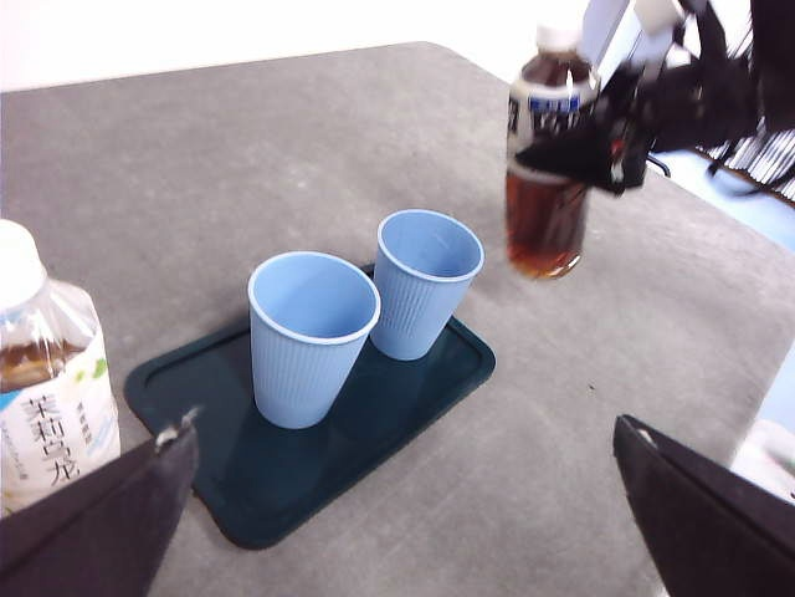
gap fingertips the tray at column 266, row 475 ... 11 in
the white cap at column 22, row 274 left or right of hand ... Left
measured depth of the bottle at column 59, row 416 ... 9 in
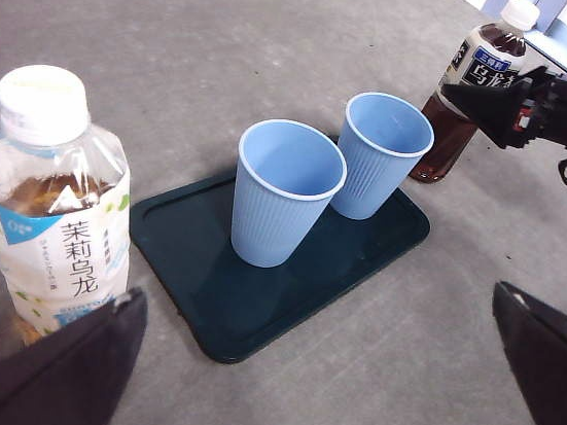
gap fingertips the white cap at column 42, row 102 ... 5 in
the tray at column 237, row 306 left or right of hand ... Left
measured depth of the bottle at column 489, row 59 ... 17 in
